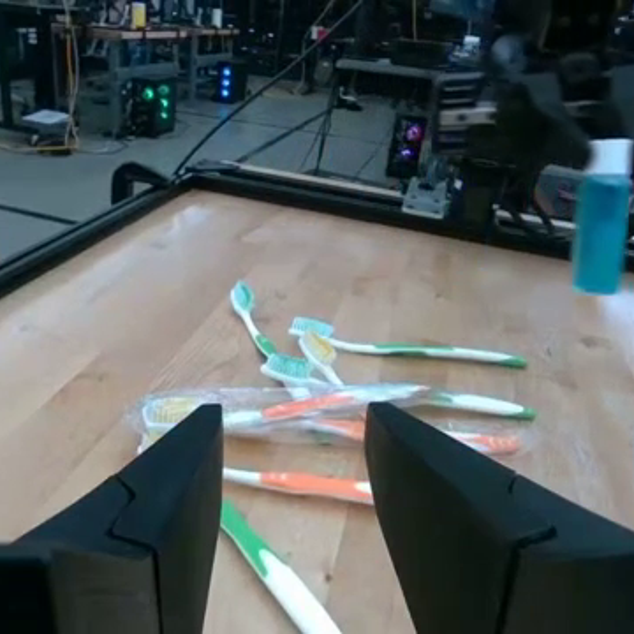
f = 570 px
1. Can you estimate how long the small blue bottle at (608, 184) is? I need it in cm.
9.1 cm.
